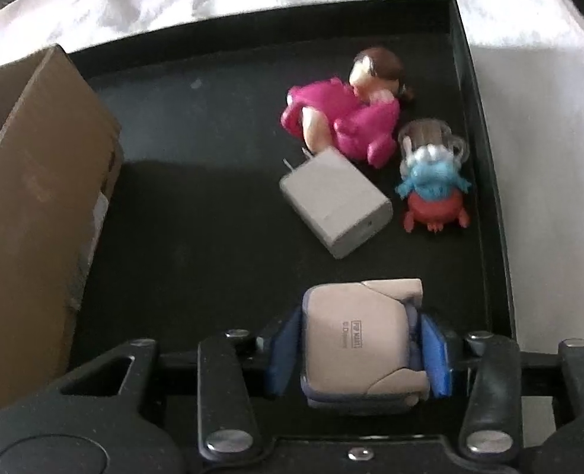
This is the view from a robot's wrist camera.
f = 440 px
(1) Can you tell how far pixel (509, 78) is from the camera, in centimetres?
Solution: 24 cm
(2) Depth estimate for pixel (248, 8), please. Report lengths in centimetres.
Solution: 37 cm
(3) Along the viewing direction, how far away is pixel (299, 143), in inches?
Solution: 10 in
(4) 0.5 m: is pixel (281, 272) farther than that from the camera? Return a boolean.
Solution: false
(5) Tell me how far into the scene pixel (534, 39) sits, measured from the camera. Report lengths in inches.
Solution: 10 in
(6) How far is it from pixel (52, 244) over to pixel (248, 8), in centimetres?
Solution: 29 cm
